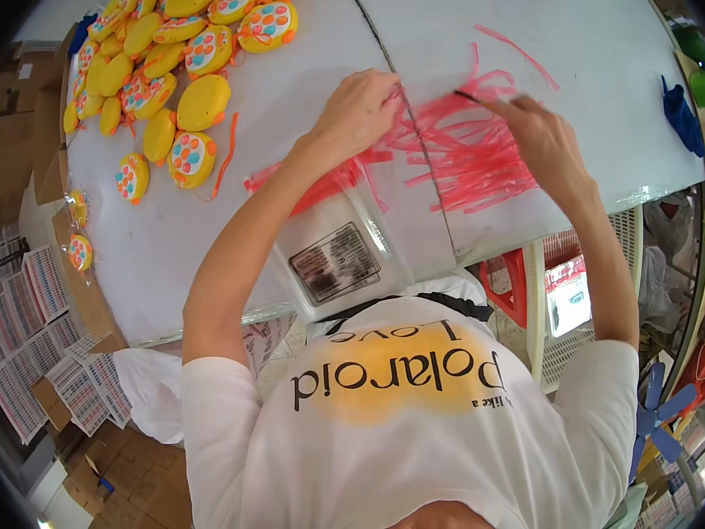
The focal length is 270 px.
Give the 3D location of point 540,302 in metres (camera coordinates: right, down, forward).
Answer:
(0.364, 0.073, 0.432)

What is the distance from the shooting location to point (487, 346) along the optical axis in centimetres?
20.1

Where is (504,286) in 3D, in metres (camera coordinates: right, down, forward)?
(0.653, 0.095, 1.043)

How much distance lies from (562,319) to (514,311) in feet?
0.566

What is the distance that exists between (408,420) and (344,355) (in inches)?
2.94

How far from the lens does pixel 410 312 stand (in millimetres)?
276

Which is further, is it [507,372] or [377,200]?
[377,200]

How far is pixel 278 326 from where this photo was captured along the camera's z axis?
0.873 meters

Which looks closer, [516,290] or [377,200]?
[377,200]

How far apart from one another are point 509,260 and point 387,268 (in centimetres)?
44.2

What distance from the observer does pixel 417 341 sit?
0.705 feet

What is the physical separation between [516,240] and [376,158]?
0.702ft

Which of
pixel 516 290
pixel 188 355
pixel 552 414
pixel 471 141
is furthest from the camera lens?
pixel 516 290

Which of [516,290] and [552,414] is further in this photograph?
[516,290]

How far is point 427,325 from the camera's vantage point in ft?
0.782

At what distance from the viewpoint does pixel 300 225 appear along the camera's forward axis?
0.385 metres

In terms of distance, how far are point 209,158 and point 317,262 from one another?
214mm

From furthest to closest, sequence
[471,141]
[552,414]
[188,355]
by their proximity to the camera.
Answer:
[471,141]
[188,355]
[552,414]

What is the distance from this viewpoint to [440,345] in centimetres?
20.6

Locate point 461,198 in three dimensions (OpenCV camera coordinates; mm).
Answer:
(134, -82, 311)

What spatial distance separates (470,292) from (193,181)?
43.7 cm

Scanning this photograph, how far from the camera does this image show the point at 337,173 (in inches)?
11.89

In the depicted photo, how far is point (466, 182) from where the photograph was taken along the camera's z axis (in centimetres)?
30.3
